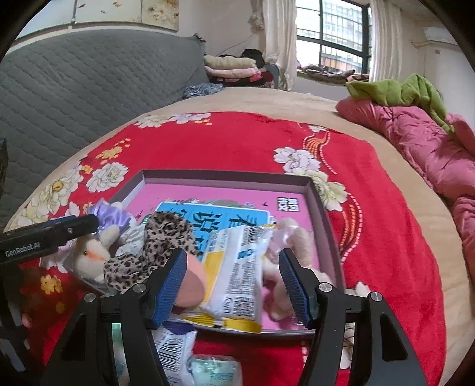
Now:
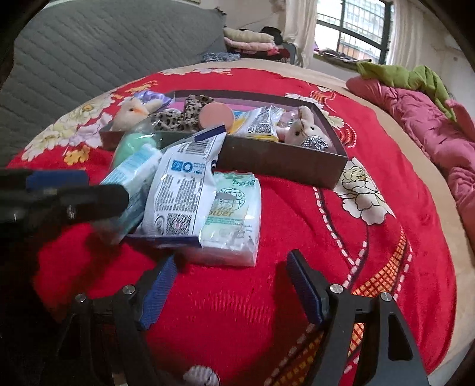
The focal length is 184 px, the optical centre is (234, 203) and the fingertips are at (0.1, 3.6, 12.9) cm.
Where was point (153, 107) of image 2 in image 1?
[110, 237]
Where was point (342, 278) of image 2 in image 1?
out of view
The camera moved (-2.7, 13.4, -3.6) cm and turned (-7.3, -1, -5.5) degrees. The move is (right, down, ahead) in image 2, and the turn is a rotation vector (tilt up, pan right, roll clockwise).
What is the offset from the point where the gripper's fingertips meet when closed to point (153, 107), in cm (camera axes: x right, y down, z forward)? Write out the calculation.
Match in image 1: (110, 237)
Lens distortion: too large to triangulate
Depth ~ 20.4 cm
Right of the camera ~ -10.7 cm
Down from the camera ~ -12.9 cm
From the fingertips = (right, down, depth) - fingertips = (-10.7, -12.9, 20.4) - (0.1, 3.6, 12.9) = (-10.8, -16.5, 7.5) cm
Would the fingertips close on that exact spot? no
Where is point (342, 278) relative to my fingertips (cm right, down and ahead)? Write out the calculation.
Match in image 1: out of view, so can't triangulate
Depth ~ 10.9 cm
Right of the camera ~ 7.9 cm
Down from the camera ~ 5.4 cm
From the fingertips = (right, down, depth) - fingertips = (7.9, 5.4, 10.9) - (0.1, 3.6, 12.9) = (7.8, 1.8, -2.0) cm
Would the fingertips close on that exact spot? no
